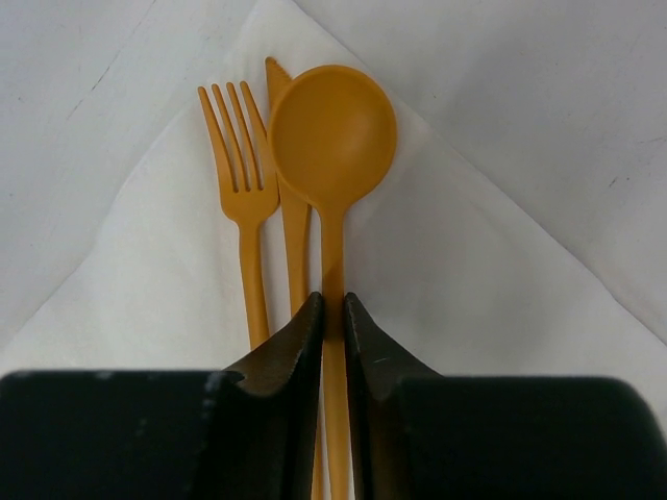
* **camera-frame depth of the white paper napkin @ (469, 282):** 14 cm
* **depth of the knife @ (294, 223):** 15 cm
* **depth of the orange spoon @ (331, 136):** 13 cm
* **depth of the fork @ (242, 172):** 15 cm
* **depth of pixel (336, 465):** 15 cm
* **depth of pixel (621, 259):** 13 cm
